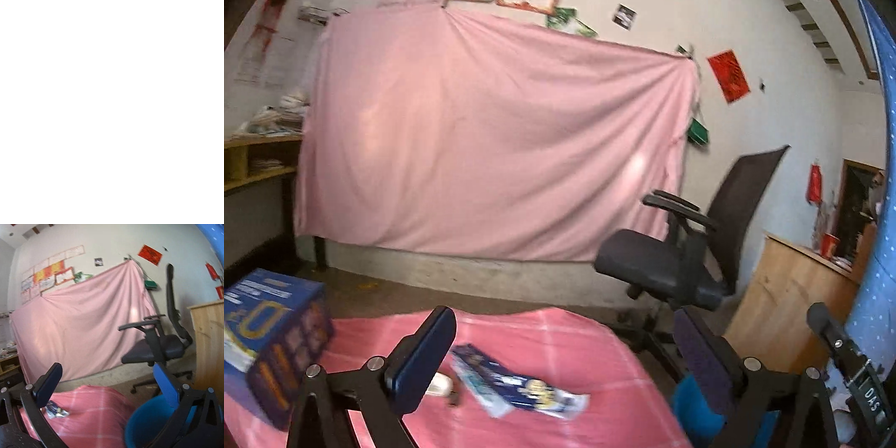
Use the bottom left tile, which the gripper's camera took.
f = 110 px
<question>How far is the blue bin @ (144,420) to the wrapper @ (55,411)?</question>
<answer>Approximately 11.2in.</answer>
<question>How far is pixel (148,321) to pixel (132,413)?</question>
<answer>Approximately 16.8in.</answer>
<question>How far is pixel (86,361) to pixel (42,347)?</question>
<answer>Approximately 23.1in.</answer>
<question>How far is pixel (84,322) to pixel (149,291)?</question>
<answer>Approximately 34.1in.</answer>
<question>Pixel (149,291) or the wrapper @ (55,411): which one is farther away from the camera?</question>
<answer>The farther one is pixel (149,291).</answer>
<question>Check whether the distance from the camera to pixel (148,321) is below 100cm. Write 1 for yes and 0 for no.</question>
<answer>1</answer>
